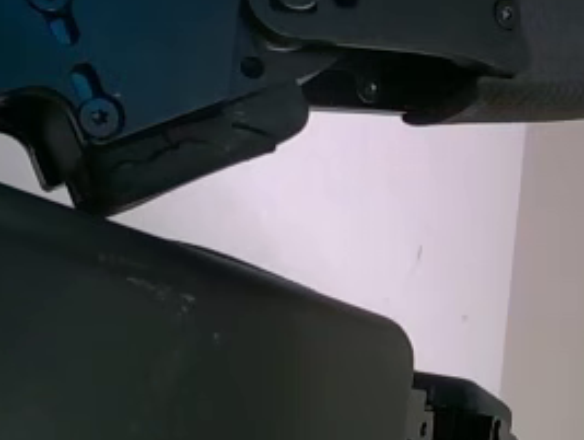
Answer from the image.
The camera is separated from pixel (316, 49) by 8.4cm.
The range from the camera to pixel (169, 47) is 7.8cm.
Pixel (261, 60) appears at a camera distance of 8.2cm.
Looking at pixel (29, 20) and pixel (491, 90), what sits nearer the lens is pixel (29, 20).
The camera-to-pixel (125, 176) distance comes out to 7.8cm.
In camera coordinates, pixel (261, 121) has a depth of 8.3cm.
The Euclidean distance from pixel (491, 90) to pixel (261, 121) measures 2.7cm.
